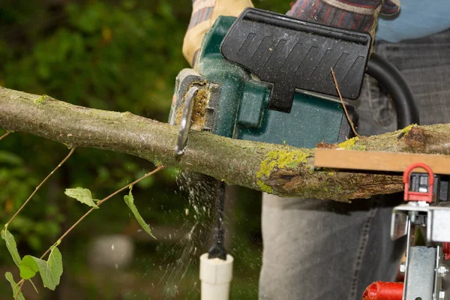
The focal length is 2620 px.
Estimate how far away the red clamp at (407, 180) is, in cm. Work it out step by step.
Edge pixels: (418, 162), (418, 201)
Real span ≈ 4.1 cm
Apparent span = 201 - 162 = 39 px
Depth = focal length * real span / apparent span = 2620 * 4.1 / 39 = 275.4 cm
